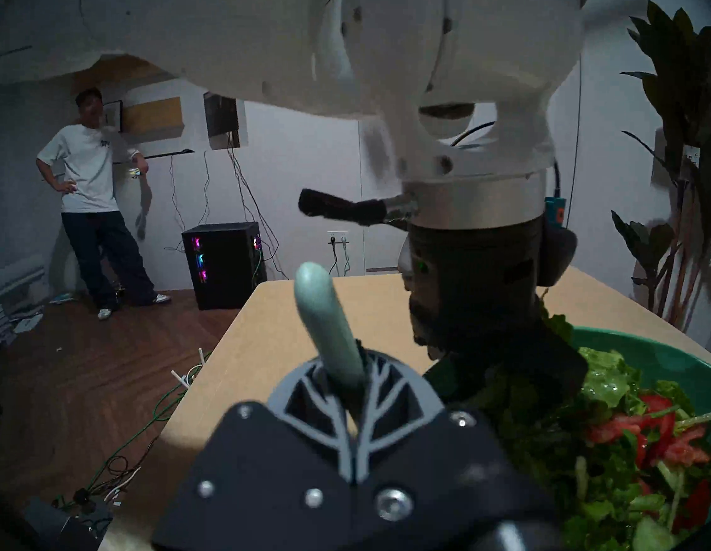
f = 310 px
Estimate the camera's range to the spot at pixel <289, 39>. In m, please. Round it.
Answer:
0.12 m.
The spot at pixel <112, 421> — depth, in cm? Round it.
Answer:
116 cm.
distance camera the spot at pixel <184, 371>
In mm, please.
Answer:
1500 mm.
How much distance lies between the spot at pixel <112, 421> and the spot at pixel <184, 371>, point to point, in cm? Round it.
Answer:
41 cm.
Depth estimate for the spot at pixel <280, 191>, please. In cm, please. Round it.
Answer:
229 cm.
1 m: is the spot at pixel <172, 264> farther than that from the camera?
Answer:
Yes.
